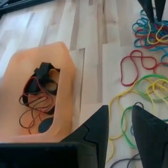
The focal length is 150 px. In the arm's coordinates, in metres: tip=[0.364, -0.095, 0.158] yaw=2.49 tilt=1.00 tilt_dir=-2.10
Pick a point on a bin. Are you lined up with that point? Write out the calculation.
Bin: at (7, 79)
Going straight down, the gripper lands at: (132, 156)
Gap right in the picture: about -0.227 m
Gap up in the picture: about 0.134 m
Picture right, in the arm's axes = (cos(yaw), sin(yaw)) = (cos(2.49), sin(2.49)) = (-0.795, 0.606)
Picture up, in the arm's axes = (-sin(yaw), cos(yaw)) = (-0.606, -0.795)
Move = gap right * picture right + gap up * picture up = -0.227 * (-0.795, 0.606) + 0.134 * (-0.606, -0.795) = (0.099, -0.244) m
Goal = tip + move = (0.364, -0.095) + (0.099, -0.244) = (0.463, -0.339) m
Distance to move = sqrt(0.099^2 + (-0.244)^2) = 0.263 m
Lined up (within 0.02 m)? 0.263 >= 0.02, so no
